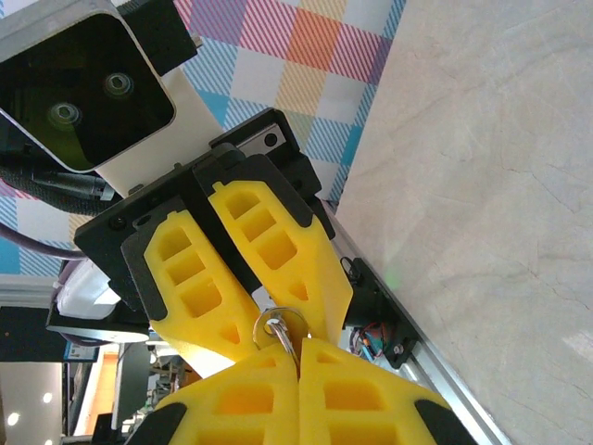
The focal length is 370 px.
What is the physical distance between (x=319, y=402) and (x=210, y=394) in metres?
0.02

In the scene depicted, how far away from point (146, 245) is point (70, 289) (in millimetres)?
316

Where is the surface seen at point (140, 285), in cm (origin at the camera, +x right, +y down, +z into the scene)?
(-4.8, 1.9, 11.5)

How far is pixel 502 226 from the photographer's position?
38.8cm

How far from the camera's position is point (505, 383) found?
364 mm

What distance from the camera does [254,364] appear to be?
0.255 ft

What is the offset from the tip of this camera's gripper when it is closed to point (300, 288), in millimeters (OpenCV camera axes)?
(1, -17, 10)

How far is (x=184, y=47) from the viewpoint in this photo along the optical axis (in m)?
0.12

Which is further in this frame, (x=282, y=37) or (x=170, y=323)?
(x=282, y=37)

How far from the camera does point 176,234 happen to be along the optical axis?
0.13 metres

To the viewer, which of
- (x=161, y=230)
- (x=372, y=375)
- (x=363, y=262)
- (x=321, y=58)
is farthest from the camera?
(x=321, y=58)

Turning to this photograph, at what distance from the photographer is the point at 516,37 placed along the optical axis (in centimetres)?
39.6

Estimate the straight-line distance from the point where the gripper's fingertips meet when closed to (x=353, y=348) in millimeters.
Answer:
552

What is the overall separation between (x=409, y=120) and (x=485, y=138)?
0.16 metres

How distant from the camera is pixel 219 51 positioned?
639mm

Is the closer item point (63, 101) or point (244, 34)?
point (63, 101)

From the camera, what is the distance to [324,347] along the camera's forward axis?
85mm

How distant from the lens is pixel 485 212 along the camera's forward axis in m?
0.41

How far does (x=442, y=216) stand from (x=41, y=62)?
459 millimetres

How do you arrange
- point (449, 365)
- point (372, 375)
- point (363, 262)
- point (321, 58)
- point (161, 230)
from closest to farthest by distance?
point (372, 375), point (161, 230), point (449, 365), point (363, 262), point (321, 58)

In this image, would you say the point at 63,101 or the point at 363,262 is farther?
the point at 363,262

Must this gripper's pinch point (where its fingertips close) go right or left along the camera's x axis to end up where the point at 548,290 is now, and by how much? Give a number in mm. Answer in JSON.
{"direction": "right", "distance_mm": 236}

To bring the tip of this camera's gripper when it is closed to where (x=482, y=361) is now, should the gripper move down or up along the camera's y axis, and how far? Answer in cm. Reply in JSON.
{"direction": "down", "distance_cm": 11.5}

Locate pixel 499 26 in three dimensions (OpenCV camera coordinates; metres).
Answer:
(0.242, -0.230, 0.420)

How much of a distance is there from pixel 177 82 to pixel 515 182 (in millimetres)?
370

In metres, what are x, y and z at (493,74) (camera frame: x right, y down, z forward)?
(0.235, -0.174, 0.420)

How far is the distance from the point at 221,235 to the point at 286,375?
9.2cm
